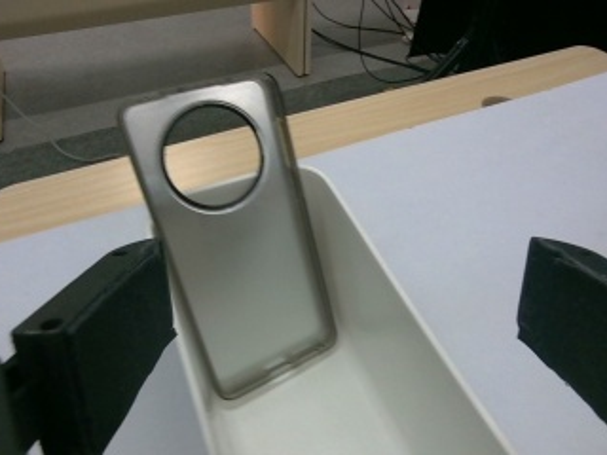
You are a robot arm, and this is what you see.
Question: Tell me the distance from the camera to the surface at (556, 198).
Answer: 356 millimeters

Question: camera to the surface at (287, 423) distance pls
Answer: 229 millimeters

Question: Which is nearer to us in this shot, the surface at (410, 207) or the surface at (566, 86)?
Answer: the surface at (410, 207)

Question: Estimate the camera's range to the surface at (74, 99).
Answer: 1700 millimeters

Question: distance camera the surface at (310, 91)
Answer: 1702 millimeters

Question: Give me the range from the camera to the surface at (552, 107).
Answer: 455 millimeters

